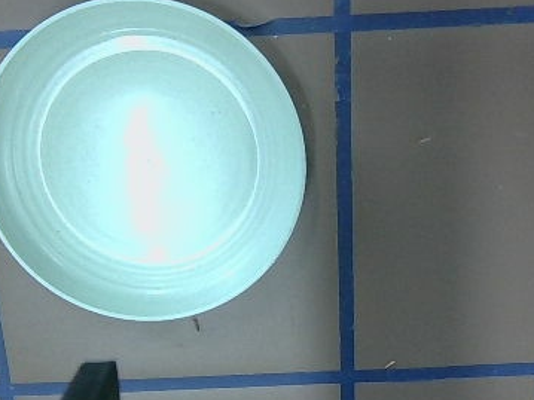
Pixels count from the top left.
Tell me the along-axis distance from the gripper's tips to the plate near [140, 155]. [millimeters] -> 279
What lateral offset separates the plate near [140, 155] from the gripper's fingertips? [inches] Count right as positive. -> -4.1
